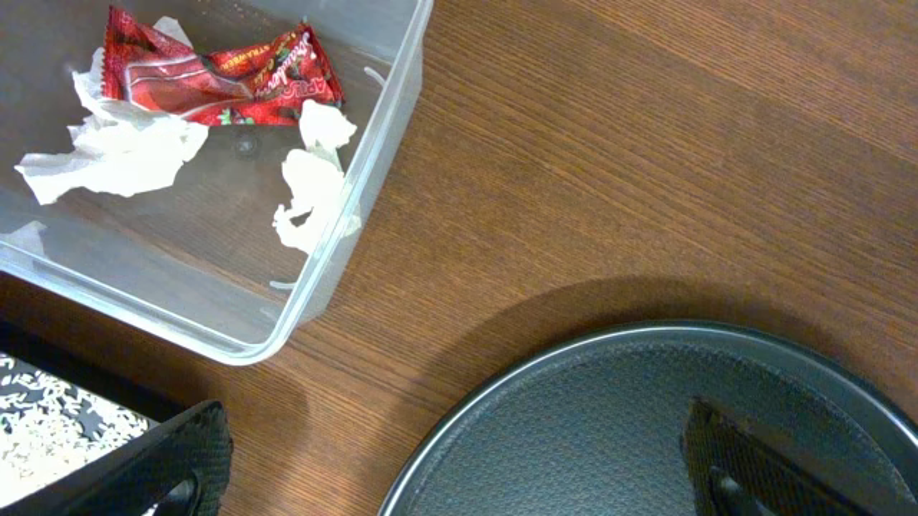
### sideways + vertical offset from gripper axis to the crumpled white paper tissue located at x=116, y=149
Use a full sentence.
The planar move that aligns the end effector with the crumpled white paper tissue located at x=116, y=149 is 0.190 m to the left and 0.014 m up.

### distance left right from fingers to the small red crinkled snack wrapper located at x=217, y=72? Use a full sentence.
Relative to the jaws, the side-to-side position of the small red crinkled snack wrapper located at x=217, y=72 is 0.139 m to the left.

### Tell me whether the jaws would still fall short of the crumpled white paper tissue located at x=116, y=149 once pushed 0.4 m along their axis.
No.

### wrist view, fingers at the small red crinkled snack wrapper located at x=217, y=72, up or down? Use a full sentence.
In the camera picture, the jaws need to travel toward the small red crinkled snack wrapper located at x=217, y=72 by going up.

### What forward advance puts the fingertips level with the small red crinkled snack wrapper located at x=217, y=72? Use a full sentence.
Along where the gripper points, the separation between its tips and the small red crinkled snack wrapper located at x=217, y=72 is 0.214 m.

